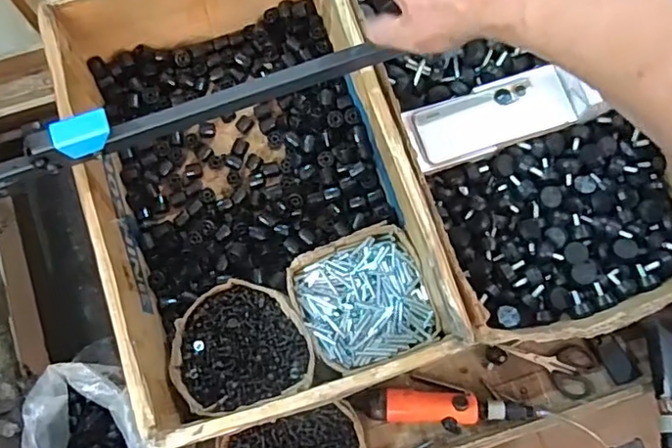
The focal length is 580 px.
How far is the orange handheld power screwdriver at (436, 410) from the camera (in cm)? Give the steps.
Edge pixels: (351, 404), (546, 411)
Actual size parallel to the image plane ≈ 25.1 cm
Size in the image = √((546 − 351)² + (411 − 404)²) = 195 px
Depth = focal length × actual size ÷ size in the image = 580 × 25.1 ÷ 195 = 74.7 cm
